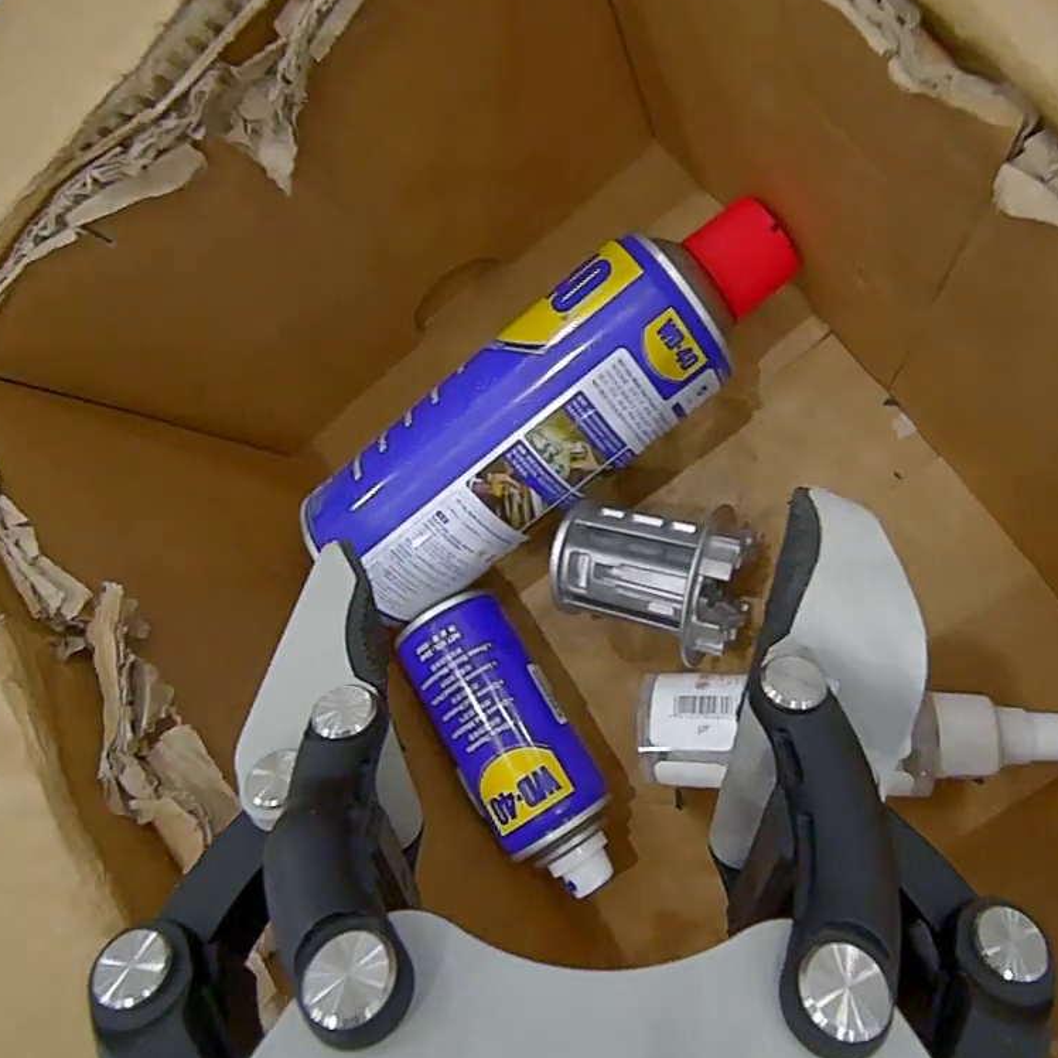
### Do you know how wide the small spray can is?
roughly 4.2 centimetres

### What's the span of the small spray can along its longest direction?
roughly 11.6 centimetres

